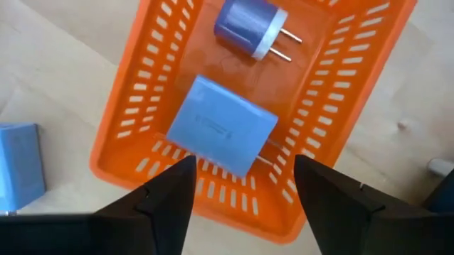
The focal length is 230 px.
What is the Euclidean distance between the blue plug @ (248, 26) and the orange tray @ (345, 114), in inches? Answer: 2.6 inches
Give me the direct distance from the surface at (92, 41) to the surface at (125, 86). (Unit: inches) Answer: 3.2 inches
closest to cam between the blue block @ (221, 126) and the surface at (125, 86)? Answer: the surface at (125, 86)
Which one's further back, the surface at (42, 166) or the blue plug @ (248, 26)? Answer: the surface at (42, 166)
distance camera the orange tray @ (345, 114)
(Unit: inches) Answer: 4.3 inches
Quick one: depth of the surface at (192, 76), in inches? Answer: 6.3 inches
